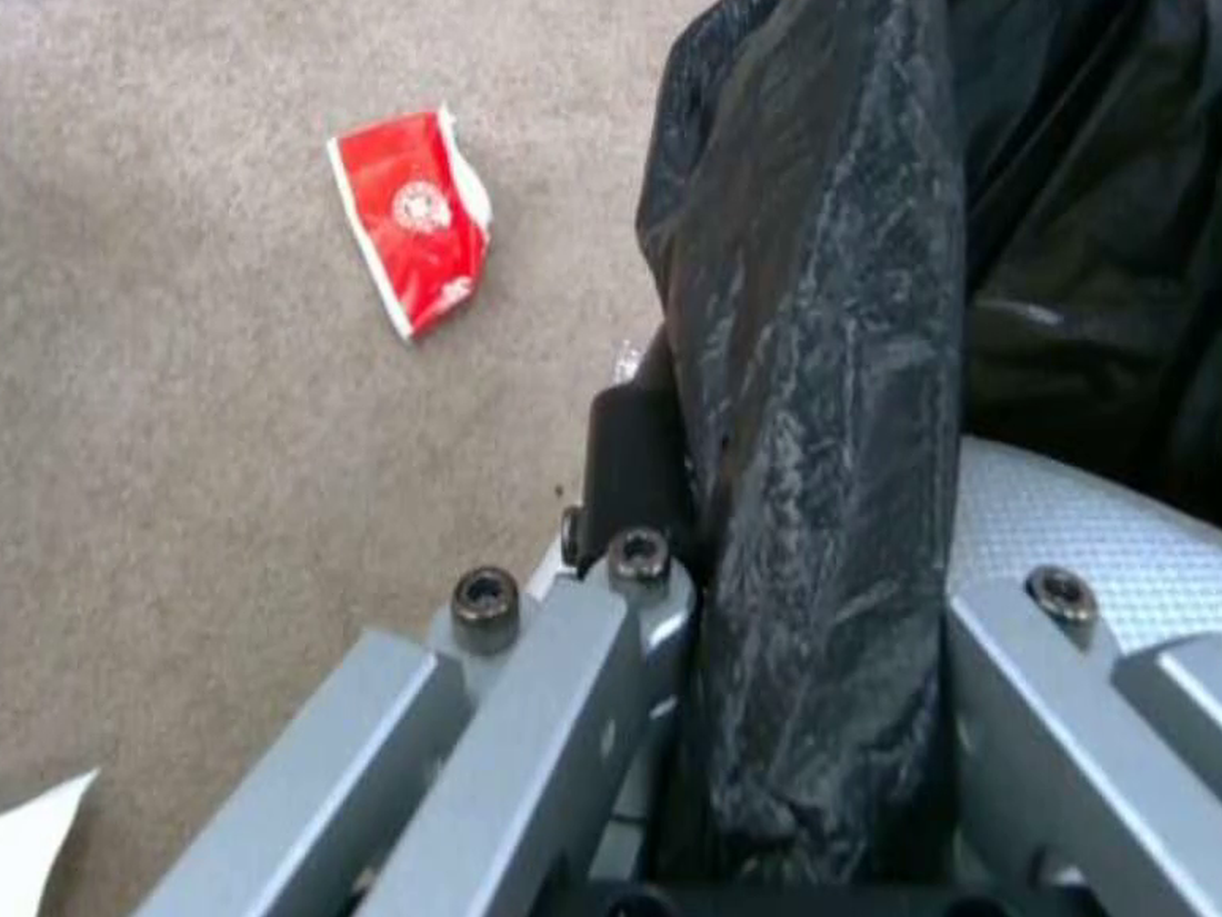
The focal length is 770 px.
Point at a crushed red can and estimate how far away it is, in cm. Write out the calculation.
Position in the image: (411, 198)
Edge pixels: (380, 121), (459, 305)
Span in the image = √((459 - 380)² + (305 - 121)²) = 200 px
Actual span ≈ 15.0 cm
Depth = focal length · actual span / span in the image = 770 · 15.0 / 200 = 57.8 cm
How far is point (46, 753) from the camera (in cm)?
37.5
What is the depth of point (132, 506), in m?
0.447
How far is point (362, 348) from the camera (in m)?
0.548
